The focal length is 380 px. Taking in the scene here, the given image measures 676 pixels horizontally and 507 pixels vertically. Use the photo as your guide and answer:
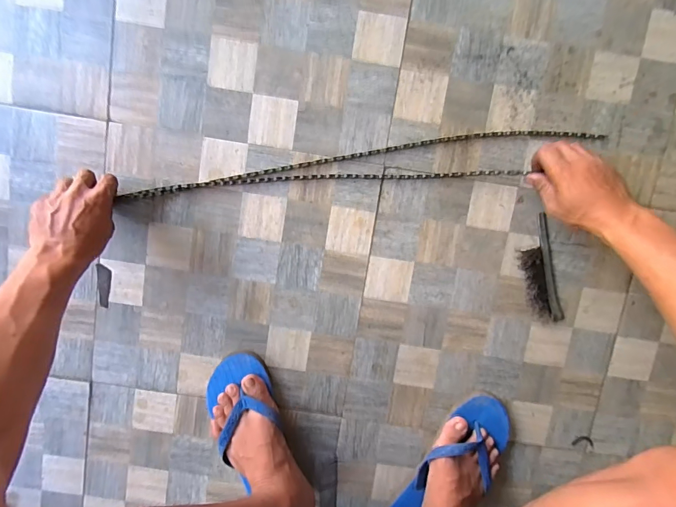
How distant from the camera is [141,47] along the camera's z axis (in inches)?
20.44

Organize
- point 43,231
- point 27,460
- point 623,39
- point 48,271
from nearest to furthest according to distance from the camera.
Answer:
point 48,271, point 43,231, point 623,39, point 27,460

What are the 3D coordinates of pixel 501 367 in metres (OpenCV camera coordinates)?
(0.257, 0.179, 0.595)

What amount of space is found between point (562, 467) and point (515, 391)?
160 mm

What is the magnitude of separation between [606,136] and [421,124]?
0.876 feet

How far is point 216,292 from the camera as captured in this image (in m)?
0.57

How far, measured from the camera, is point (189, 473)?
2.027ft

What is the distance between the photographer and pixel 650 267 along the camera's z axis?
0.40 meters

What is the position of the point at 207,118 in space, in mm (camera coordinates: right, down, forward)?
(-185, -192, 536)

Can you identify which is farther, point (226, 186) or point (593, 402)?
point (593, 402)

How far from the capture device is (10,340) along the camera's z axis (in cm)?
31.3

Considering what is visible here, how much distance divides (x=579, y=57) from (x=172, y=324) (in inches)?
27.88

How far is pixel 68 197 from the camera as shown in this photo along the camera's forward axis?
0.46 metres

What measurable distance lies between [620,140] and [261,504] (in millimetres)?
699

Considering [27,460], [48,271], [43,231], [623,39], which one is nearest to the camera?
[48,271]

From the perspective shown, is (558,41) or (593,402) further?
(593,402)

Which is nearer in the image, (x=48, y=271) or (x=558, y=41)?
(x=48, y=271)

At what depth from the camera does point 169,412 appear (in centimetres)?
60.1

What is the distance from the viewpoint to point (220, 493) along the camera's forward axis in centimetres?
62.0

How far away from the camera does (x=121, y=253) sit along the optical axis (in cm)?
56.5

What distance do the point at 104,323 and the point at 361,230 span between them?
0.42 m

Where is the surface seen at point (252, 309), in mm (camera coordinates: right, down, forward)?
(-132, 85, 579)

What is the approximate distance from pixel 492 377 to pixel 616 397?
0.20 metres
